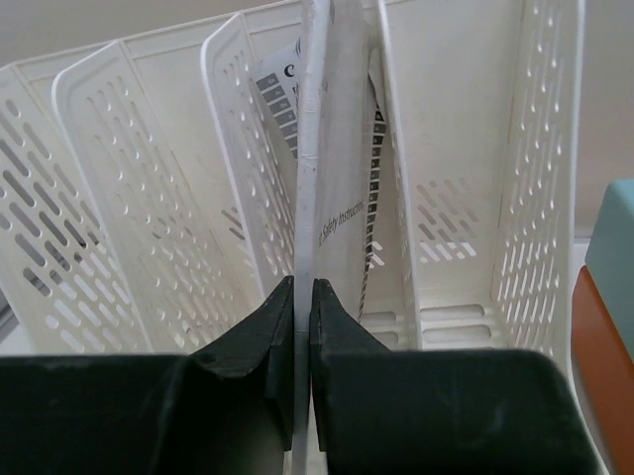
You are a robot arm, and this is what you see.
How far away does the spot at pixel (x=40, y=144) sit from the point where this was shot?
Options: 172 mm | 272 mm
272 mm
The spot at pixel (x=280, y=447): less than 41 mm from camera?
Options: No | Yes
No
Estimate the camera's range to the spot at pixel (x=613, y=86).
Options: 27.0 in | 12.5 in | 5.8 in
12.5 in
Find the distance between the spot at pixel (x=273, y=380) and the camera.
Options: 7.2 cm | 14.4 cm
7.2 cm
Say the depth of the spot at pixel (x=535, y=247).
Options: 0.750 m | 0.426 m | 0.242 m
0.242 m
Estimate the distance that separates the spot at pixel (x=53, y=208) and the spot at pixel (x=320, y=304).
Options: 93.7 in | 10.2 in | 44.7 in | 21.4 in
10.2 in
